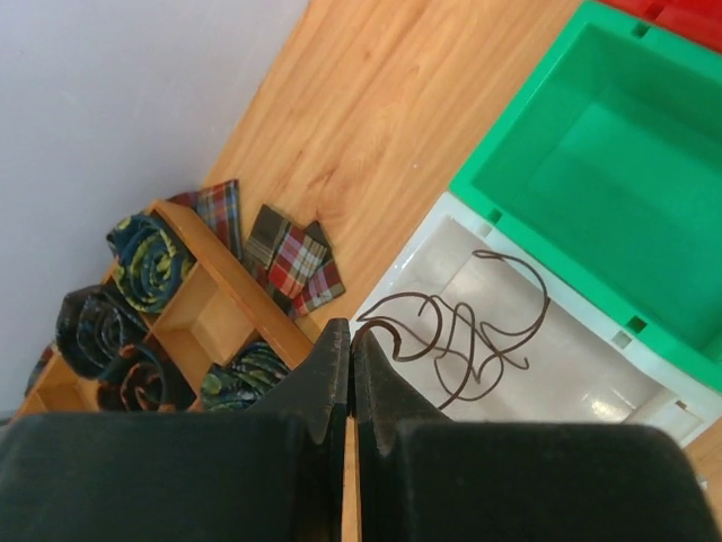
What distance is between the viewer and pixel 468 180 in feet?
0.918

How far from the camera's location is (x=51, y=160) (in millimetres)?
414

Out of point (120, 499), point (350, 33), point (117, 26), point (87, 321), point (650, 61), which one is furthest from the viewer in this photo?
point (87, 321)

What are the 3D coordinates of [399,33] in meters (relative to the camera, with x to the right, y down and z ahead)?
(0.032, -0.197, 0.406)

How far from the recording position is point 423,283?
1.090 ft

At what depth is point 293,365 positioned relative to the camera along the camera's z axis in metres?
0.380

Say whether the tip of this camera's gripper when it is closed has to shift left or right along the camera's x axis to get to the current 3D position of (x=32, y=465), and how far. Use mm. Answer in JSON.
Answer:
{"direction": "left", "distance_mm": 19}

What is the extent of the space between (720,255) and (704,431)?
10.1cm

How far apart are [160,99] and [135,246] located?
13.9cm

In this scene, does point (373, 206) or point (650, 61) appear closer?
point (650, 61)

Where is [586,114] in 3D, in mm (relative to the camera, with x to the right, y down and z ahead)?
(147, -102, 320)

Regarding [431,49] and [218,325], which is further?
[218,325]

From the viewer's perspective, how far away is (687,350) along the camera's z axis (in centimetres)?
22.5

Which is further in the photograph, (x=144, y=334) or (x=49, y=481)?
(x=144, y=334)

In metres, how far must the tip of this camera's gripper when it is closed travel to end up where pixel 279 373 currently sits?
0.253

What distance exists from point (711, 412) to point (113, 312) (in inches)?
18.09

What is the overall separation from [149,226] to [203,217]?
6.7 cm

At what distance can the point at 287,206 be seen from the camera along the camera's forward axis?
0.461 meters

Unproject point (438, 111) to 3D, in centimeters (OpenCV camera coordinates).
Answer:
(6.0, -12.5, 38.2)

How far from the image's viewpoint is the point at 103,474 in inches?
1.24

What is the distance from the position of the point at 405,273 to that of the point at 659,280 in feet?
0.498

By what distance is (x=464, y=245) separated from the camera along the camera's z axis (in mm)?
332

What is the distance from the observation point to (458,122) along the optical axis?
1.220 ft

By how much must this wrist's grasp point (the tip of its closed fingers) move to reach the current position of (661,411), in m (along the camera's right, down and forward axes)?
(0.158, 0.053, 0.102)

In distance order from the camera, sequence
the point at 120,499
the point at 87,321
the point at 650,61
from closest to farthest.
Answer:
the point at 120,499 < the point at 650,61 < the point at 87,321

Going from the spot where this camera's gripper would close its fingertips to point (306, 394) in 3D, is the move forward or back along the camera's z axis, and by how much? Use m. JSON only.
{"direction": "back", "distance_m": 0.060}

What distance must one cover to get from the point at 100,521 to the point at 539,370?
1.087ft
